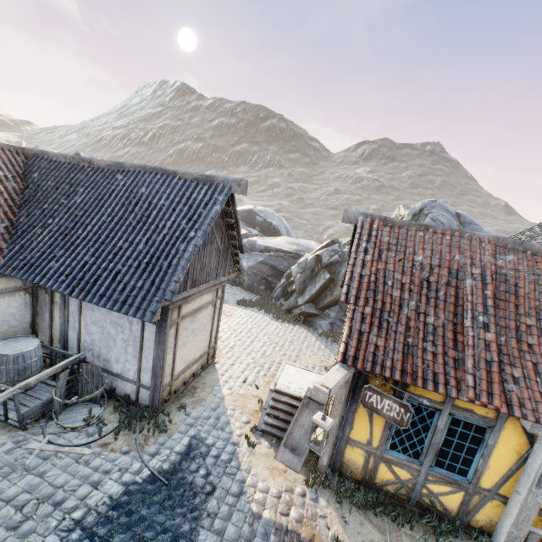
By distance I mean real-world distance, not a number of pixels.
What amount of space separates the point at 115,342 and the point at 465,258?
8.61 meters

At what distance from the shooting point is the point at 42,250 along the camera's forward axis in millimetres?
6586

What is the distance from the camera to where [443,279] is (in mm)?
5875

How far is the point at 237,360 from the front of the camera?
32.7 feet

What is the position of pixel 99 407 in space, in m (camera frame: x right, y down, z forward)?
(-4.28, 3.41, 6.77)

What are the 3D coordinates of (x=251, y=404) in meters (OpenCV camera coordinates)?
(-0.55, 3.87, 7.87)

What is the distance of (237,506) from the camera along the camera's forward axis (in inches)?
203

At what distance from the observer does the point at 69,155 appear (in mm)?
8312

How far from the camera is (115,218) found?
693 centimetres

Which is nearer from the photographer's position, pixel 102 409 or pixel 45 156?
pixel 102 409

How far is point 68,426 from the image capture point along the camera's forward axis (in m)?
5.99

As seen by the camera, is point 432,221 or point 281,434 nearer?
point 281,434

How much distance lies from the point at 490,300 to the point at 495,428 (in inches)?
92.6

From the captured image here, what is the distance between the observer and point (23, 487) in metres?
4.82

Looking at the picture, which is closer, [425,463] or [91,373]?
[425,463]

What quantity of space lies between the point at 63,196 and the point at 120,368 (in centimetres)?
505

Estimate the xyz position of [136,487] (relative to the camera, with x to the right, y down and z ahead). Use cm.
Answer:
(-255, 411, 515)

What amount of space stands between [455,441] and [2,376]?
9884mm

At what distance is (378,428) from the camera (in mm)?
5621

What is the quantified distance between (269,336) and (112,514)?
8.20 meters

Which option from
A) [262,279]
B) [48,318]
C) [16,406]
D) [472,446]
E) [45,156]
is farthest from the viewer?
[262,279]

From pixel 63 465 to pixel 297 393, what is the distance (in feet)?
17.4

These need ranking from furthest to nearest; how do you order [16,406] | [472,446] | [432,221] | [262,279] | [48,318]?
[262,279], [432,221], [48,318], [16,406], [472,446]
